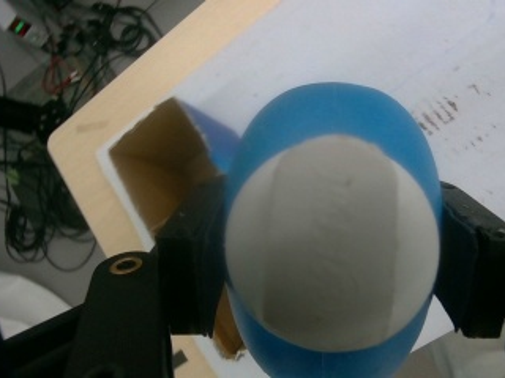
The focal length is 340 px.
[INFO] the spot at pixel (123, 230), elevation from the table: 0.0 cm.
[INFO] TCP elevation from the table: 36.5 cm.
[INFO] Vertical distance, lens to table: 47.7 cm.
